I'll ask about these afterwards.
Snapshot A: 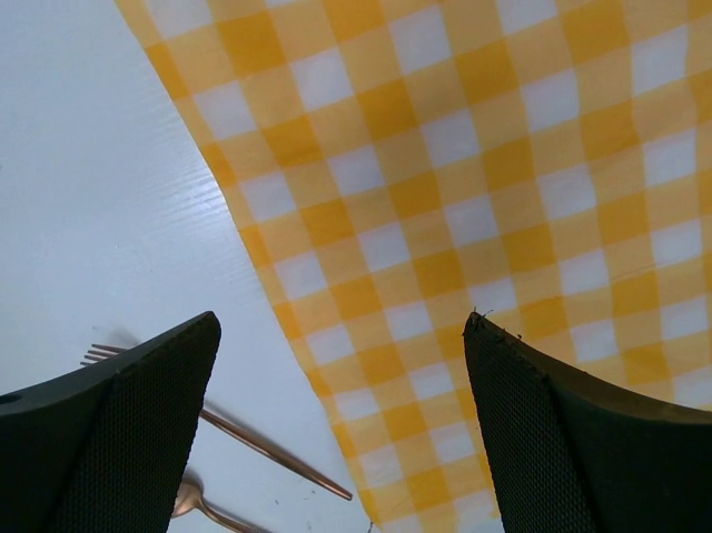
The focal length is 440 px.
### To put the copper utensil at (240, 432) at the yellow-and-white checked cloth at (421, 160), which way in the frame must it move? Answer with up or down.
up

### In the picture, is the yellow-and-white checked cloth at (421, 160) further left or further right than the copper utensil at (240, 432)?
right

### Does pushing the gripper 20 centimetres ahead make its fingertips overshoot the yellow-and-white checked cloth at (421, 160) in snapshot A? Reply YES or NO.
YES

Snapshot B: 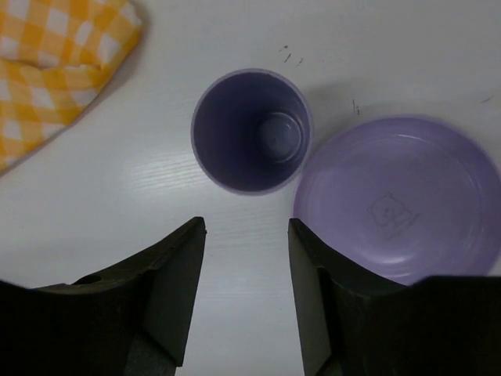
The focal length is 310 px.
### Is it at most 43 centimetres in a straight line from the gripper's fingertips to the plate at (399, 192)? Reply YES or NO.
YES

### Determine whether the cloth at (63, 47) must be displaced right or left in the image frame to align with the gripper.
right

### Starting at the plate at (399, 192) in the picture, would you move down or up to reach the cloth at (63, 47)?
up

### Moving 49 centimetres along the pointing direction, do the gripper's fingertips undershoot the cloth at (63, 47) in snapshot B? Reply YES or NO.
NO

